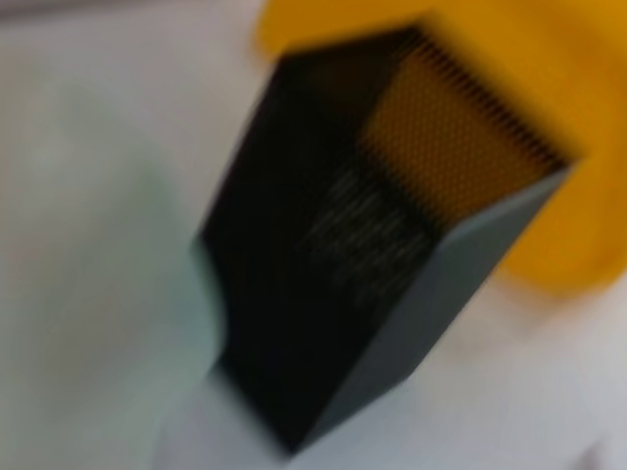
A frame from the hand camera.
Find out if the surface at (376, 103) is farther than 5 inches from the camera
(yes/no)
yes
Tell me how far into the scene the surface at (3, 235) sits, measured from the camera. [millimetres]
297
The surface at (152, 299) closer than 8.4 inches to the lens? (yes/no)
no
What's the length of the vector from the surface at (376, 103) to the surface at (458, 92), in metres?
0.031
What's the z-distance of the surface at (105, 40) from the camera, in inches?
16.4
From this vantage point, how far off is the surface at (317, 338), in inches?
10.9
